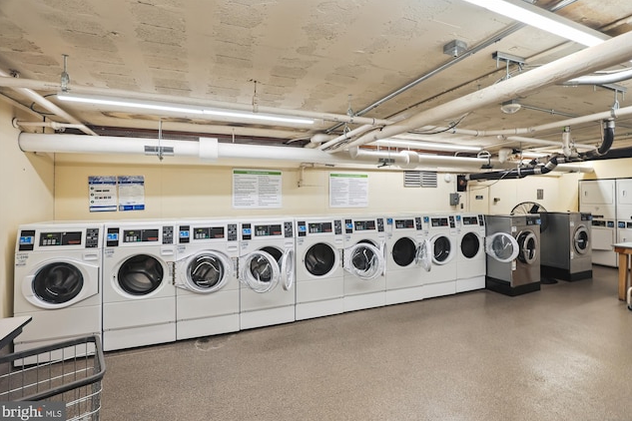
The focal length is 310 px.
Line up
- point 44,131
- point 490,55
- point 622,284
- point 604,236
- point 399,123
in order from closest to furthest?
1. point 490,55
2. point 399,123
3. point 44,131
4. point 622,284
5. point 604,236

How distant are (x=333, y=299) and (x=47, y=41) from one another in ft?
11.7

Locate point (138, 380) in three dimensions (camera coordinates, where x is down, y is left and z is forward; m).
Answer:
(1.41, 1.48, 2.57)

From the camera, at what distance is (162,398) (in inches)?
92.0

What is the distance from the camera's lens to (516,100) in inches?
123

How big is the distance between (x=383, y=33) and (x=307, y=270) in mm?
2694

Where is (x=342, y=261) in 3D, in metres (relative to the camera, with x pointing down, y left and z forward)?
(0.66, -0.35, 3.98)

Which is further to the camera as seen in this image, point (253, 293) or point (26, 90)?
point (253, 293)

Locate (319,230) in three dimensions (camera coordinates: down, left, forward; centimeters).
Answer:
(26, -5, 387)

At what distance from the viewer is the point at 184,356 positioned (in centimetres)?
298

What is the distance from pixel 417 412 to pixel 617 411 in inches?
54.0

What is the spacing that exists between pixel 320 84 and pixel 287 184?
2.32 meters

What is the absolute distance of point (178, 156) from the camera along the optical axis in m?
3.45

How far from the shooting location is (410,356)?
9.53 feet

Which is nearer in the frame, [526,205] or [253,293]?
[253,293]

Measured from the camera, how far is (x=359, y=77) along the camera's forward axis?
8.36ft

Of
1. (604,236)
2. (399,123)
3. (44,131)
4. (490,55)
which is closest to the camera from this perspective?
(490,55)

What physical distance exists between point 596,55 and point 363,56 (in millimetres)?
1284

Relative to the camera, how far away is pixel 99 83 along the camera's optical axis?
104 inches

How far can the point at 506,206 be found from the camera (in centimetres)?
683

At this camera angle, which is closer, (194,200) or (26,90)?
(26,90)

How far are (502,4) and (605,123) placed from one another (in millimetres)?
2665

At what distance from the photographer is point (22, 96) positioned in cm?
278
